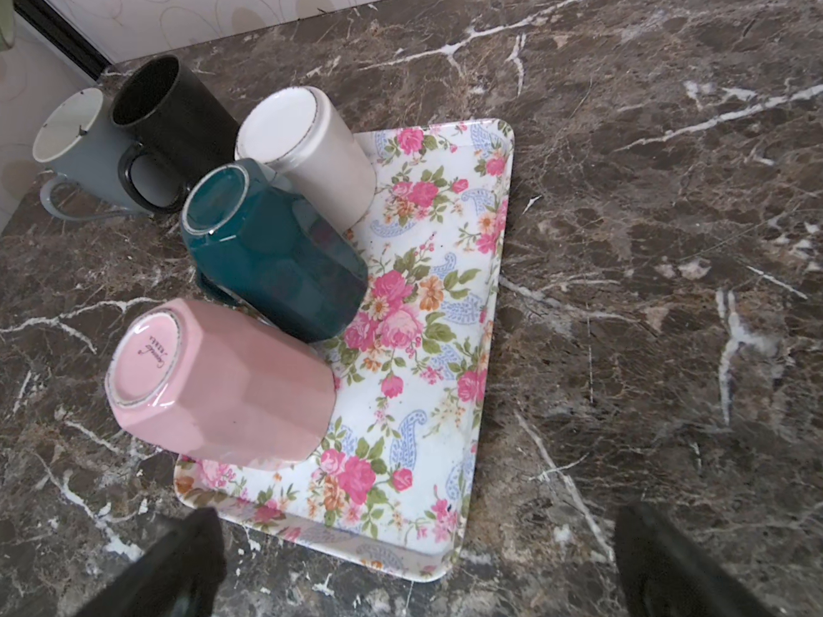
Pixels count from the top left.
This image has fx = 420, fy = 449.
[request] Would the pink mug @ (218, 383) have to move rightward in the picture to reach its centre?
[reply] yes
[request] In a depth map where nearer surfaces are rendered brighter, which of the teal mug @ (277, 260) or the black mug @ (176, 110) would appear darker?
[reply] the black mug
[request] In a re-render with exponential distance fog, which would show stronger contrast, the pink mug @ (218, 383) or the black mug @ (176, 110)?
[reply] the pink mug
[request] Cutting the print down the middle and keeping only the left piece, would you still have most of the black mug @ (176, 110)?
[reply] yes
